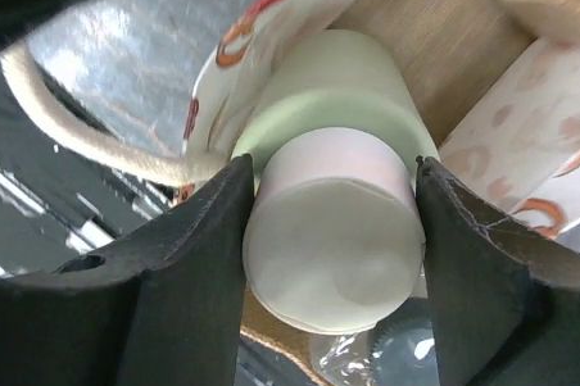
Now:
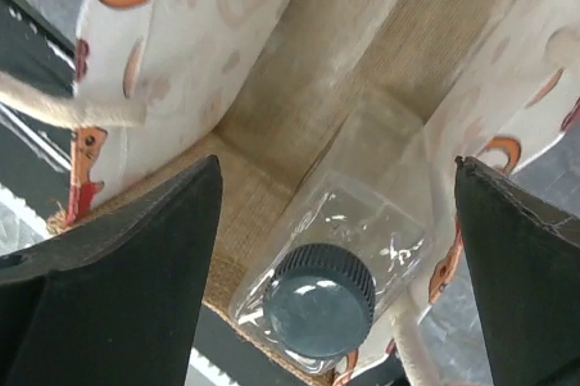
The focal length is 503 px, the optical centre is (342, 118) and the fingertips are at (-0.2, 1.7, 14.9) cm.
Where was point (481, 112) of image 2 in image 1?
[502, 172]
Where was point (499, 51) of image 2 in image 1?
[501, 117]
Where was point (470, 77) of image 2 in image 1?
[469, 134]
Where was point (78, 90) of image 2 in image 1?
[186, 148]
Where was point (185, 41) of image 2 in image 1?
[249, 92]
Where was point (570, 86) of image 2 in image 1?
out of view
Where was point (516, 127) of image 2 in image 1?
[552, 193]
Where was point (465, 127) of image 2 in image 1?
[486, 183]
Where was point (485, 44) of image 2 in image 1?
[477, 105]
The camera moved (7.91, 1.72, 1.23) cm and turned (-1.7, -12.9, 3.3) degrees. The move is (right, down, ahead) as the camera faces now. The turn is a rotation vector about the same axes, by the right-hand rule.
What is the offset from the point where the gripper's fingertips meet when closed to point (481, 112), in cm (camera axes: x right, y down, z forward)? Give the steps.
Match in image 1: (502, 172)
Lens distortion: small
Corrected for the turn = (502, 172) rotated by (1.7, 12.9, -3.3) degrees = (641, 148)
Parallax in x = 641 - 481 = 160 px
Pixels from centre = 641 - 342 = 299 px
Depth = (focal length * move right - pixels from centre * move ahead) / parallax = (503 * 7.91 - 299 * 1.23) / 160 = (3978.73 - 367.77) / 160 = 3610.96 / 160 = 22.6 cm
Right of the camera = (x - centre x) * depth / focal length = (481 - 342) * 22.6 / 503 = 6.2 cm
Down from the camera = (y - centre y) * depth / focal length = (112 - 118) * 22.6 / 503 = -0.3 cm
From the fingertips = (right, down, depth) - fingertips = (6.2, -0.3, 22.6) - (-0.2, 1.7, 14.9) = (6.4, -2.0, 7.7) cm
Between the fingers? no
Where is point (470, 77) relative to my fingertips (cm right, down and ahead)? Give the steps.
Match in image 1: (469, 134)
Lens distortion: small
Corrected for the turn = (469, 134) rotated by (1.7, 12.9, -3.3) degrees = (599, 108)
Parallax in x = 599 - 470 = 129 px
Pixels from centre = 599 - 342 = 257 px
Depth = (focal length * move right - pixels from centre * move ahead) / parallax = (503 * 7.91 - 257 * 1.23) / 129 = (3978.73 - 316.11) / 129 = 3662.62 / 129 = 28.4 cm
Right of the camera = (x - centre x) * depth / focal length = (470 - 342) * 28.4 / 503 = 7.2 cm
Down from the camera = (y - centre y) * depth / focal length = (77 - 118) * 28.4 / 503 = -2.3 cm
From the fingertips = (right, down, depth) - fingertips = (7.2, -2.3, 28.4) - (-0.2, 1.7, 14.9) = (7.4, -4.0, 13.5) cm
Between the fingers? no
